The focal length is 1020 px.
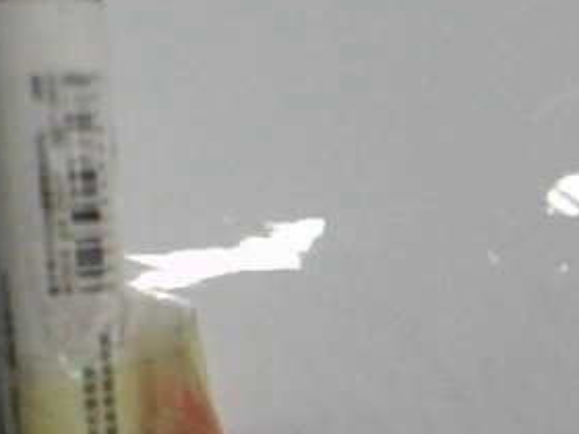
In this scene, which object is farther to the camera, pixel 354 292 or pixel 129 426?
pixel 354 292

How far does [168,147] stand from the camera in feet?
0.466

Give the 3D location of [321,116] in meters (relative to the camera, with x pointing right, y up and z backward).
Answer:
(0.004, 0.014, -0.148)

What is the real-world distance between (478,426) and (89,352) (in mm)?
80

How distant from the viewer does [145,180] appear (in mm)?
141

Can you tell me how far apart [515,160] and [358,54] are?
0.029m

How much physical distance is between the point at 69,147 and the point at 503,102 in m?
0.080

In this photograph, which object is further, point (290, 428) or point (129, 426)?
point (290, 428)

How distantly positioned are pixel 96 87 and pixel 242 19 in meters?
0.051

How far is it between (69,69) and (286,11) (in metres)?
0.057

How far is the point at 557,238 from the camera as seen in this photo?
15.9cm

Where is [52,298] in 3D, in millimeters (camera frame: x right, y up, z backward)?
(-22, -8, -95)

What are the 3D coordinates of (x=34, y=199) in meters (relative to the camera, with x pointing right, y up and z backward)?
(-0.024, 0.002, -0.094)

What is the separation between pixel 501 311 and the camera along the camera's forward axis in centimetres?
15.7

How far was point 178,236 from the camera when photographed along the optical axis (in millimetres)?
143

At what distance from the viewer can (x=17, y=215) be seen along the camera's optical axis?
0.094m

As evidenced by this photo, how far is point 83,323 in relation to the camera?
96 millimetres

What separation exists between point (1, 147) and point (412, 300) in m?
0.076

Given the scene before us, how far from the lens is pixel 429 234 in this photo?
153mm

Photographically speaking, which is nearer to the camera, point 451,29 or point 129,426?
point 129,426

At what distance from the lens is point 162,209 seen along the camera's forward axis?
14.2 cm
